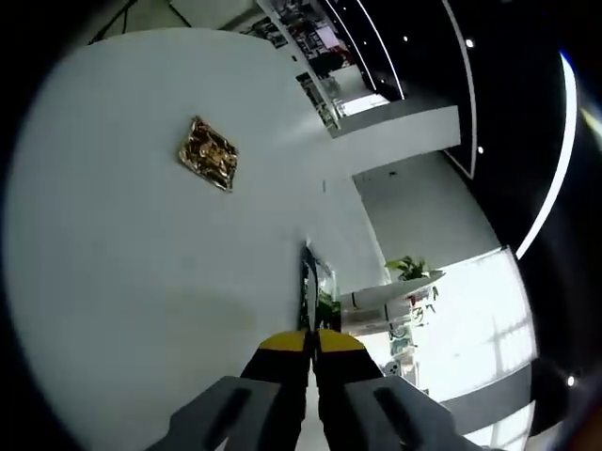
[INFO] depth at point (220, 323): 11 cm
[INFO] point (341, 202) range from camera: 59 cm
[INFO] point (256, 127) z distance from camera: 23 cm
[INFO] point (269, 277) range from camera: 18 cm
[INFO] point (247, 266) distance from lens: 16 cm
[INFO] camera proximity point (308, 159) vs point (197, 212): point (197, 212)
